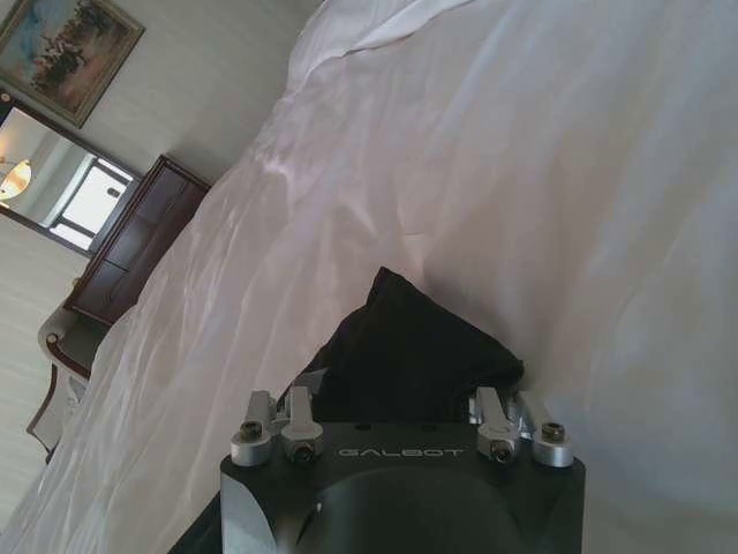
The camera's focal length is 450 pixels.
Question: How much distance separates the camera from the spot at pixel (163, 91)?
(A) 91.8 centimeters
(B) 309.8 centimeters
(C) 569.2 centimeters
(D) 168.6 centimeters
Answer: (B)

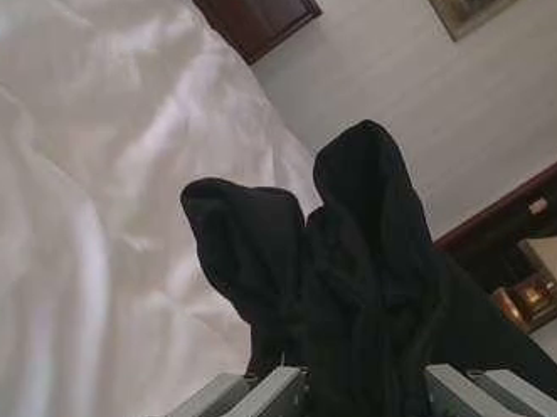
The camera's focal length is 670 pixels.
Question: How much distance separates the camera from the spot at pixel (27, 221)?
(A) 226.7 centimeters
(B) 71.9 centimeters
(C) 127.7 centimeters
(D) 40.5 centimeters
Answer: (D)

